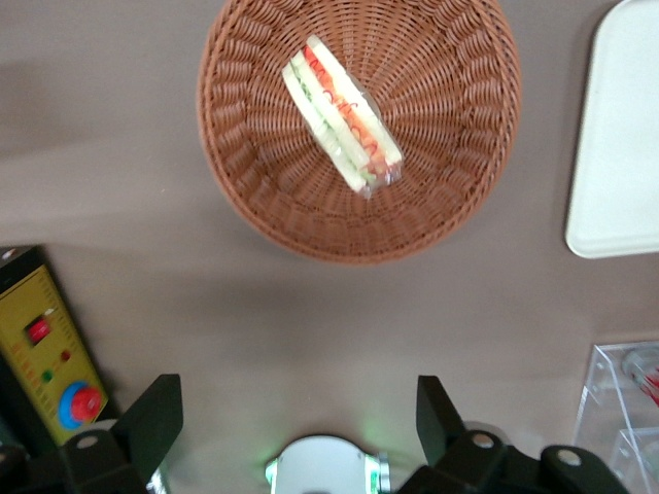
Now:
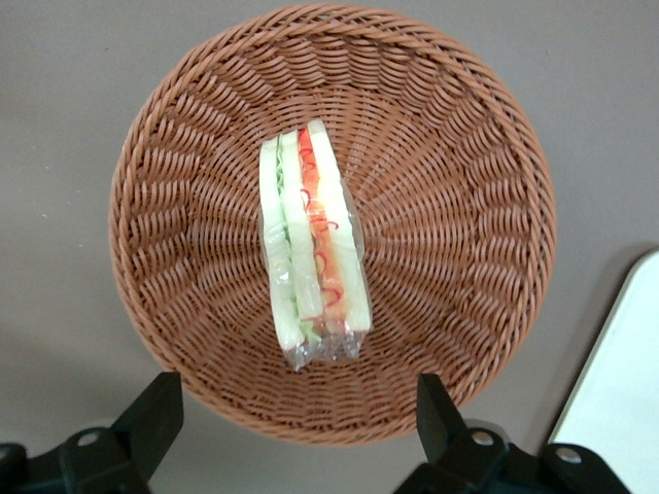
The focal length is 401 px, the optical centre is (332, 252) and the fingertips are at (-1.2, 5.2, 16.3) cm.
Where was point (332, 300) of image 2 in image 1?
[372, 150]
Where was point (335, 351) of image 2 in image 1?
[387, 181]
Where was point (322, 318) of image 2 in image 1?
[371, 164]
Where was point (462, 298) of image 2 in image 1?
[467, 118]
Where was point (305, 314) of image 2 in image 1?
[360, 165]
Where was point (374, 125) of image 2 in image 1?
[352, 18]
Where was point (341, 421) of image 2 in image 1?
[413, 236]
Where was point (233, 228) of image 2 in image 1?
[287, 141]
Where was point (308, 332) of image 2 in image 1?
[366, 176]
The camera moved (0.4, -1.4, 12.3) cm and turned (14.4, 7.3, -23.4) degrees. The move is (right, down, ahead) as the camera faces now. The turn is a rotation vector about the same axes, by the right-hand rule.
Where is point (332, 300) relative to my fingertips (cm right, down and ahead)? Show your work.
Same point in image 1: (372, 150)
Lens distortion: small
Without the rotation = (372, 150) rotated by (-14.4, -7.3, 23.4) degrees = (337, 264)
Parallax in y = 264 - 300 = -36 px
Pixels from centre = 264 - 252 = 12 px
Depth = (focal length * move down - pixels from centre * move ahead) / parallax = (401 * (-1.4) - 12 * 12.3) / (-36) = (-561.4 - 147.6) / (-36) = -709 / (-36) = 19.7 cm
Right of the camera = (x - centre x) * depth / focal length = (332 - 332) * 19.7 / 401 = 0.0 cm
Down from the camera = (y - centre y) * depth / focal length = (300 - 252) * 19.7 / 401 = 2.4 cm
From the fingertips = (right, down, depth) - fingertips = (0.0, 2.4, 19.7) - (-1.2, 5.2, 16.3) = (1.2, -2.8, 3.4) cm
Between the fingers? no
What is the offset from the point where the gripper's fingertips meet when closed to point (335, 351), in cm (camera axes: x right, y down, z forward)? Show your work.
Same point in image 1: (387, 181)
Lens distortion: small
Without the rotation = (387, 181) rotated by (-14.4, -7.3, 23.4) degrees = (339, 297)
Parallax in y = 297 - 351 = -54 px
Pixels from centre = 297 - 252 = 45 px
Depth = (focal length * move down - pixels from centre * move ahead) / parallax = (401 * (-1.4) - 45 * 12.3) / (-54) = (-561.4 - 553.5) / (-54) = -1114.9 / (-54) = 20.6 cm
Right of the camera = (x - centre x) * depth / focal length = (335 - 332) * 20.6 / 401 = 0.2 cm
Down from the camera = (y - centre y) * depth / focal length = (351 - 252) * 20.6 / 401 = 5.1 cm
From the fingertips = (right, down, depth) - fingertips = (0.2, 5.1, 20.6) - (-1.2, 5.2, 16.3) = (1.4, -0.1, 4.3) cm
Between the fingers? no
